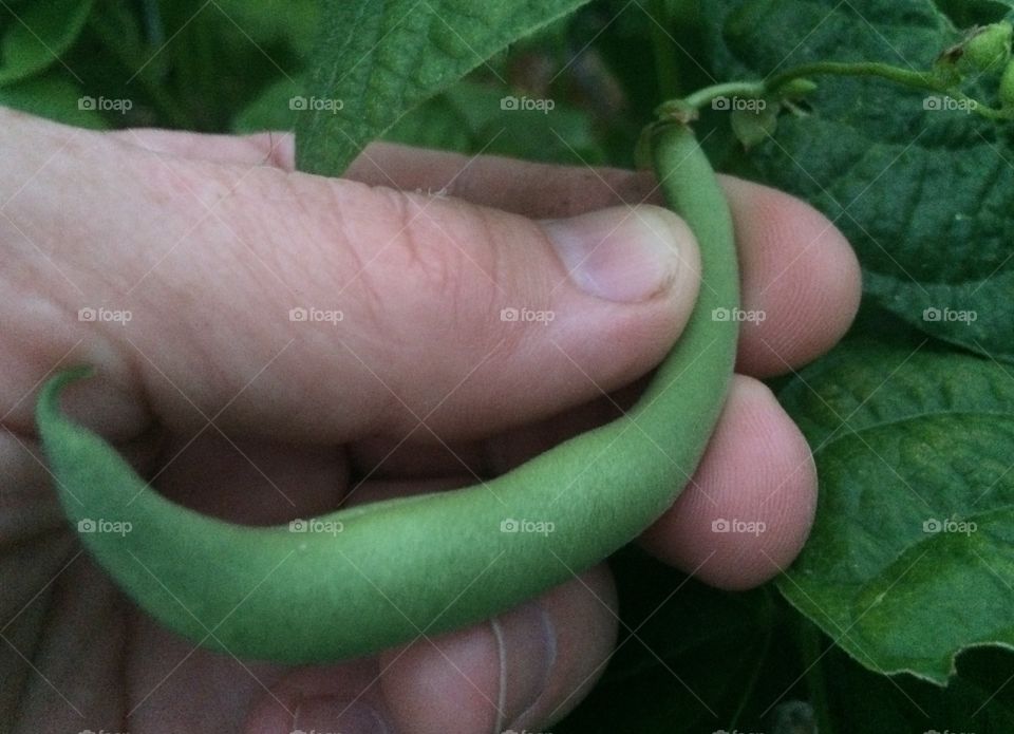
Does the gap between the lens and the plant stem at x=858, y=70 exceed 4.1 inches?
Yes

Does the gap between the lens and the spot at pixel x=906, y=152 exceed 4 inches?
Yes

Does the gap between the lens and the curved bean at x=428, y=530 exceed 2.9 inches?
Yes

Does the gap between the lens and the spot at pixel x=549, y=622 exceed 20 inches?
No

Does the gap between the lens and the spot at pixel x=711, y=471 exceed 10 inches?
No

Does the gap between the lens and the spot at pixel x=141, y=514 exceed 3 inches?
Yes

